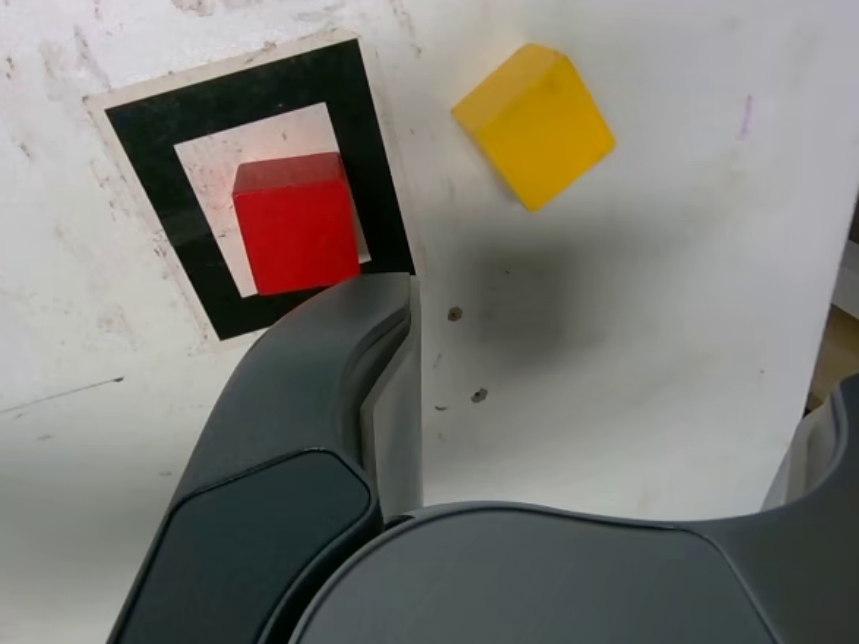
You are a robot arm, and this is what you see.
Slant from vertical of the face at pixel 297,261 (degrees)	88
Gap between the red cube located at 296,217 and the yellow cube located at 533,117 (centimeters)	4.7
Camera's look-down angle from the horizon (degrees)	58
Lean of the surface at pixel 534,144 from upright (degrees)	88
